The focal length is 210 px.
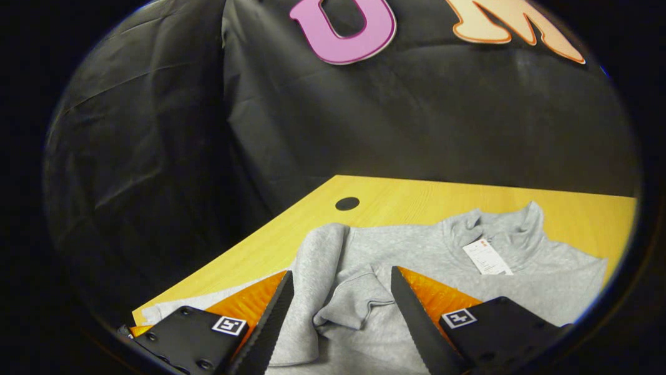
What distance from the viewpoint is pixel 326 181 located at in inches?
26.13

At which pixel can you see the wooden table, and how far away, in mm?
(414, 196), 412 mm

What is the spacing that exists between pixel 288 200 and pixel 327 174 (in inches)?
10.84

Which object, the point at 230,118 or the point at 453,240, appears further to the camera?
the point at 230,118

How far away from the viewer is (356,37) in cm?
32.9

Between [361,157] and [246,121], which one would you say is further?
[246,121]

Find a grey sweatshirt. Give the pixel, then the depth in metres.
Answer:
(377, 249), 0.292 metres

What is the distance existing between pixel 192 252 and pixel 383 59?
1020mm

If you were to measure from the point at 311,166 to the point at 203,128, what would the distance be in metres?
0.477

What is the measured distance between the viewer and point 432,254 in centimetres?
24.6

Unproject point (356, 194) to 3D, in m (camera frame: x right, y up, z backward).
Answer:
(0.058, -0.019, -0.498)

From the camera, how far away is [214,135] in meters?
0.683

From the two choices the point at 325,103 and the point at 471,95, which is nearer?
the point at 471,95

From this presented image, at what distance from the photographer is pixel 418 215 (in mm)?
351

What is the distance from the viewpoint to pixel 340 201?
1.586 feet

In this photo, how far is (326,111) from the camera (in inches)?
19.96

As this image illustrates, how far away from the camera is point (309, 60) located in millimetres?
434

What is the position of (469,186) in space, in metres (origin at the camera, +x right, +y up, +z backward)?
(0.311, 0.002, -0.379)

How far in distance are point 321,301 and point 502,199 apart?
39.4 centimetres
